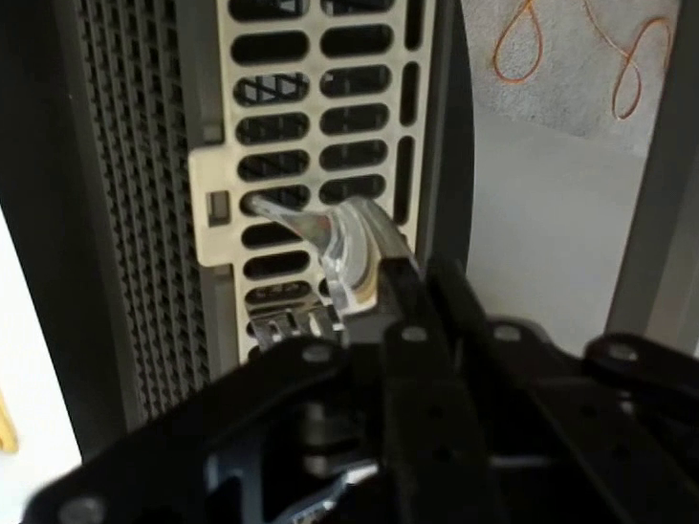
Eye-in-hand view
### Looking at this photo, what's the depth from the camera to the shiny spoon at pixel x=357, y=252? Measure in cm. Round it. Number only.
19

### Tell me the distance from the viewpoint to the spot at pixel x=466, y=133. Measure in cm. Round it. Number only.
49

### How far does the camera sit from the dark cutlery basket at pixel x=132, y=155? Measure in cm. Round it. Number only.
26

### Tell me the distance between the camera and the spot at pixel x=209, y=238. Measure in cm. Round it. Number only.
22

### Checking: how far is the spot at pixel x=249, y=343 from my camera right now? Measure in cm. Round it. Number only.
24

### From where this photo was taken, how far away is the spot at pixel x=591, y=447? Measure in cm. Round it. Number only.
9

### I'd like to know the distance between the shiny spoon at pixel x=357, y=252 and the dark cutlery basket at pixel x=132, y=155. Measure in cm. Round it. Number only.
12

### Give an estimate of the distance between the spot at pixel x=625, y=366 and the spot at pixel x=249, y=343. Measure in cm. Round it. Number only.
14

